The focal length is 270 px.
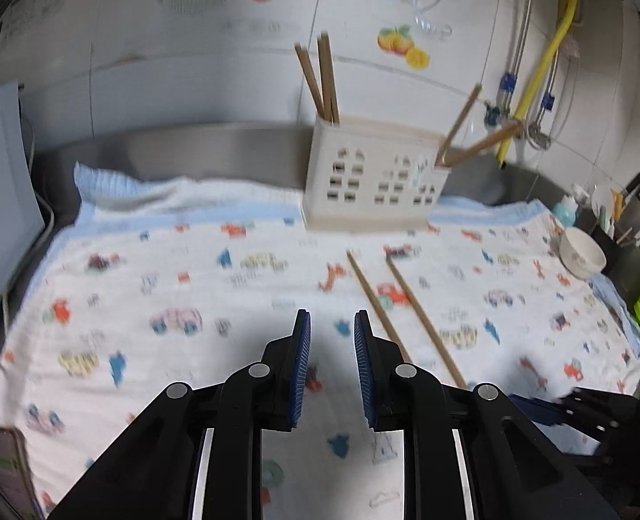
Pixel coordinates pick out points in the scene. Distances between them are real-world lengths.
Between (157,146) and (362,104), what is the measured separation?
31.1 centimetres

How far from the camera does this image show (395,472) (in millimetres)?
146

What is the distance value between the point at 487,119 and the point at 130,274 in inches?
25.36

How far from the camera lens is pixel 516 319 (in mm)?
274

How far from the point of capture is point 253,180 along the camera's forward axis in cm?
37.8

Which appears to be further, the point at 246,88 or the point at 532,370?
the point at 246,88

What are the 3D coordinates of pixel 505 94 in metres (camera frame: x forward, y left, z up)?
(0.361, -0.355, 0.318)

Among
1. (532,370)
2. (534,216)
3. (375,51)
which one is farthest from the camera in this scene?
(534,216)

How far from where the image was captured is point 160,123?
0.308 m

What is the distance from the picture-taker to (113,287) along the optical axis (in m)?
0.228

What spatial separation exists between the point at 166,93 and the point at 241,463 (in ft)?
1.352

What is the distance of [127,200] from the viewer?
12.00 inches

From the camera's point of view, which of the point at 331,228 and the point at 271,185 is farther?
the point at 271,185

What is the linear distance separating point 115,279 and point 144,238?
74mm

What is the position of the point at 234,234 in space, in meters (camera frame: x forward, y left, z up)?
(0.324, 0.106, 0.030)

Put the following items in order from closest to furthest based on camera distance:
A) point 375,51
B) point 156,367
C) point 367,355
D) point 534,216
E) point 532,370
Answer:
point 367,355 → point 156,367 → point 532,370 → point 375,51 → point 534,216

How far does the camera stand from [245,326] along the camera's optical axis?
23.0 cm

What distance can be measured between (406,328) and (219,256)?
21.1 cm

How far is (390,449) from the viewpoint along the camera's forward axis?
162mm

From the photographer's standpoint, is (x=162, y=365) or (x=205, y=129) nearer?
(x=162, y=365)

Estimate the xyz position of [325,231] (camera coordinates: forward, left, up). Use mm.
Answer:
(358, -7, 38)

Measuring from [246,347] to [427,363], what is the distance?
0.527 feet

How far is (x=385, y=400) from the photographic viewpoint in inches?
2.80
